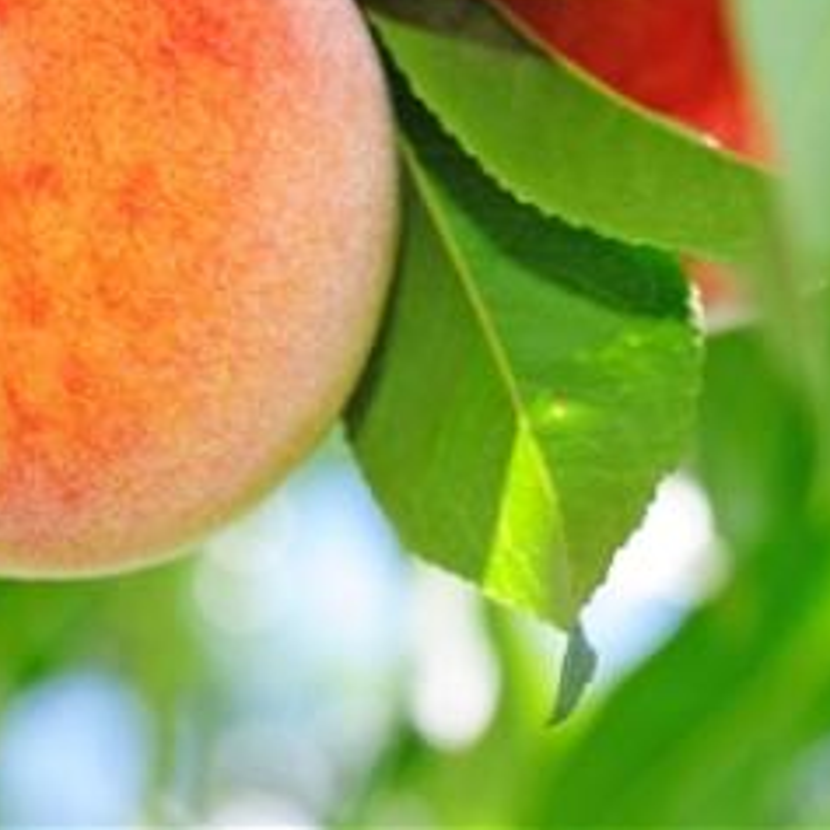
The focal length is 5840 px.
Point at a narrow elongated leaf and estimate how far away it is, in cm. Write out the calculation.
Pixel: (520, 386)
Edge pixels: (418, 113), (558, 625)
Span in pixels = √((558 − 418)² + (625 − 113)²) = 531 px
True span ≈ 5.0 cm
Distance = focal length × true span / span in pixels = 5840 × 5.0 / 531 = 55.0 cm
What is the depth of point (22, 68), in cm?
51.9
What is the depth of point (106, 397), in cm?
51.8
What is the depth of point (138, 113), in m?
0.52
